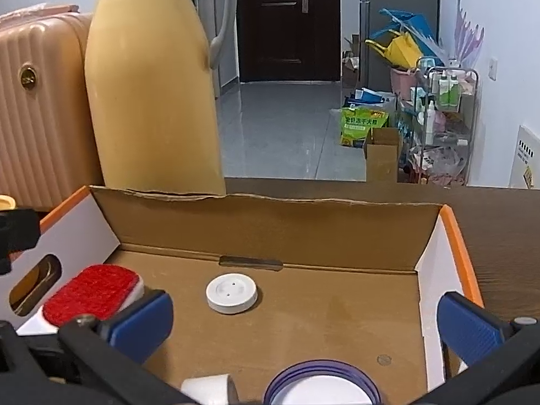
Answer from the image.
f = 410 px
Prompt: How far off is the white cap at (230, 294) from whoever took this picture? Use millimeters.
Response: 312 millimeters, roughly.

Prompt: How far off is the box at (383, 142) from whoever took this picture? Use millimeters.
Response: 2057 millimeters, roughly.

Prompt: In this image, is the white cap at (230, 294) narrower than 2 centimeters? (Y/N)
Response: N

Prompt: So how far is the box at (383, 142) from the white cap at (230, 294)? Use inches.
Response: roughly 72.3 inches

